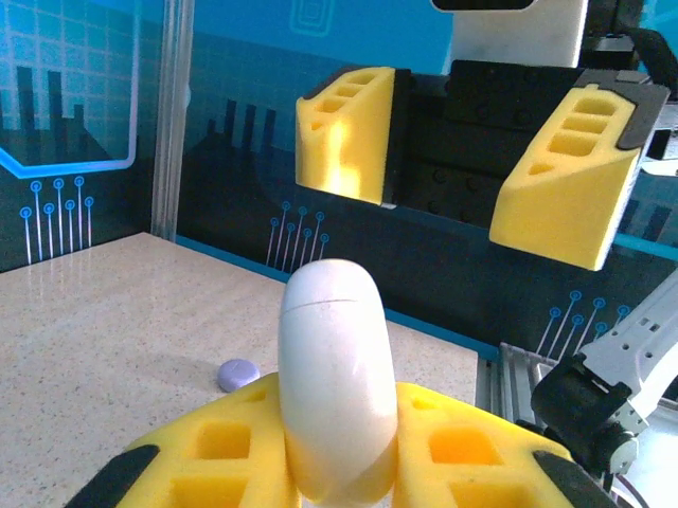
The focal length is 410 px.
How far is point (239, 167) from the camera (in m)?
0.820
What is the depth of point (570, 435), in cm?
37.2
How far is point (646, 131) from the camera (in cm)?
10.8
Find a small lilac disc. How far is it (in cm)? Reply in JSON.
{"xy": [236, 373], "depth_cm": 48.6}
